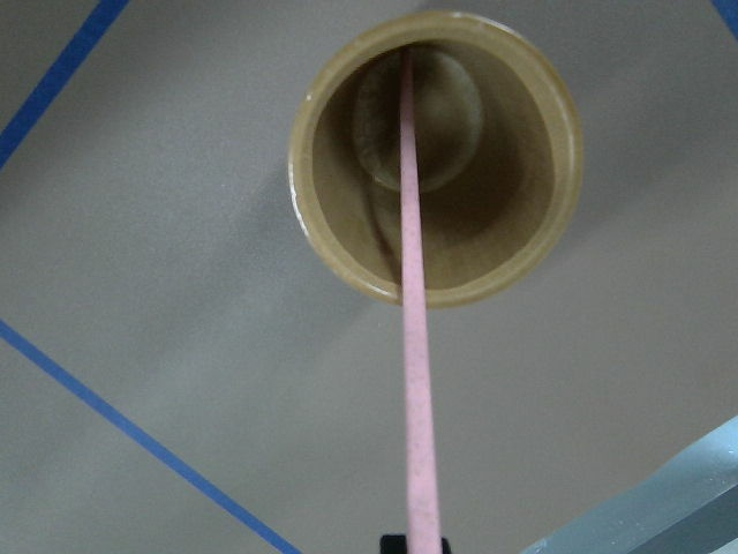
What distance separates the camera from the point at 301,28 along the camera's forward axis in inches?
9.82

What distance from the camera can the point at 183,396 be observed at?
325 millimetres

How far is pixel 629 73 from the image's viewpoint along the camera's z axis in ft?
0.824

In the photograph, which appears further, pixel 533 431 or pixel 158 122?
pixel 533 431

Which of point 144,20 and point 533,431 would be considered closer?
point 144,20

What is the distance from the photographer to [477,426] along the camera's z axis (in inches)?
12.78

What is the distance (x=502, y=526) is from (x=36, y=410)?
0.307 m

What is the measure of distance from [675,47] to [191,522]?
39.6cm

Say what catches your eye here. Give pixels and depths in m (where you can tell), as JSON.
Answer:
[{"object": "tan cup", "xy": [542, 172]}, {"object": "pale-pink chopstick", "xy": [413, 289], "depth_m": 0.152}]

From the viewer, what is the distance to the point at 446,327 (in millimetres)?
302

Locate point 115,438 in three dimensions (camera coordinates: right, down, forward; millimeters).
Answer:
(-162, 103, 338)

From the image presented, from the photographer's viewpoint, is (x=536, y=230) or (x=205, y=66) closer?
(x=536, y=230)

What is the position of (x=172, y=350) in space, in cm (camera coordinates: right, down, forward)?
(-11.7, 4.4, 31.4)

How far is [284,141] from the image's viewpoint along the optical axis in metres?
0.269

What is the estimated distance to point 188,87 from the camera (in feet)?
0.856

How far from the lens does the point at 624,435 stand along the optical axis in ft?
1.056

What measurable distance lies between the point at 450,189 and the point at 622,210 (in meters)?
0.098

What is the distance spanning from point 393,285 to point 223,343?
0.170m
